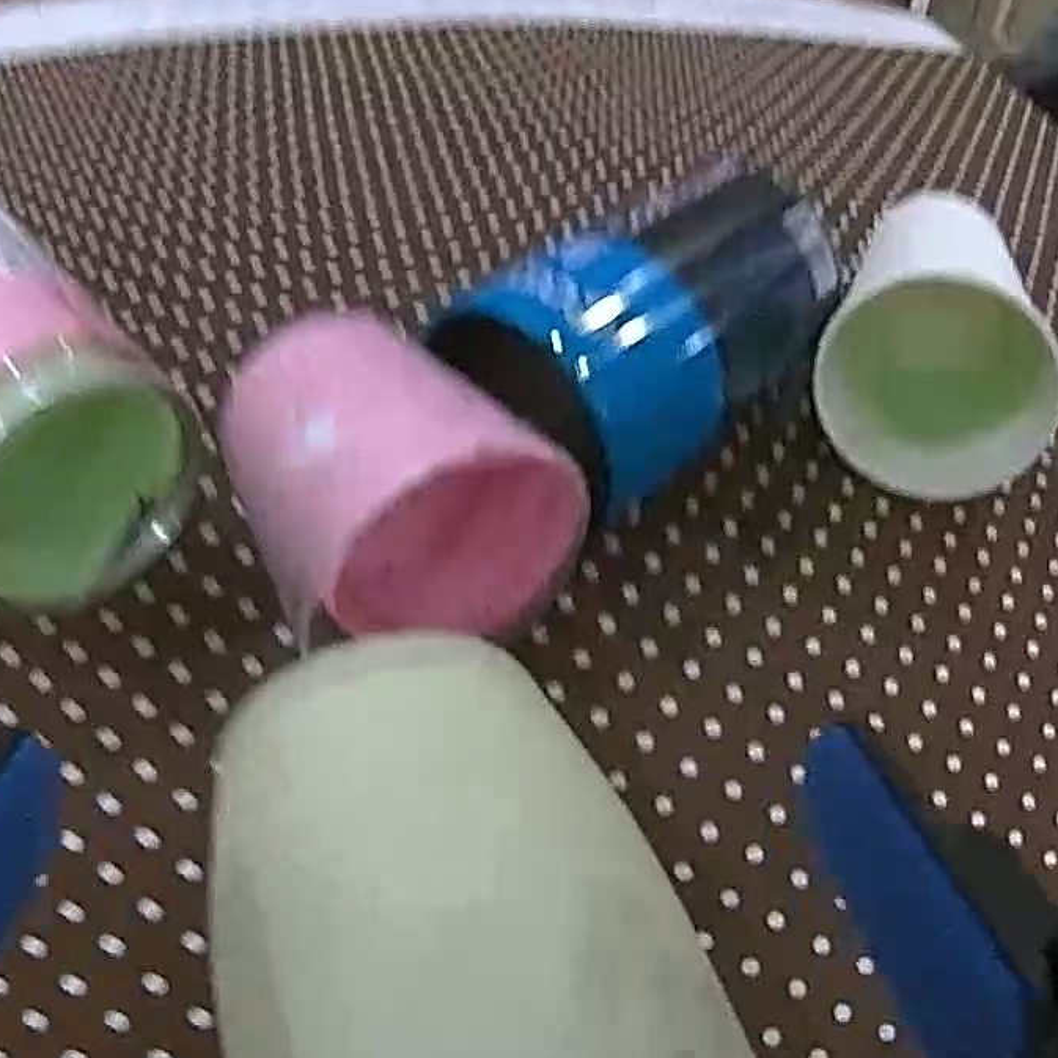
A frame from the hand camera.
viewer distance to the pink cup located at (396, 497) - 7.1 in
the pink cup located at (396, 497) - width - 2.4 in
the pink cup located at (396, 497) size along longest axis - 3.4 in
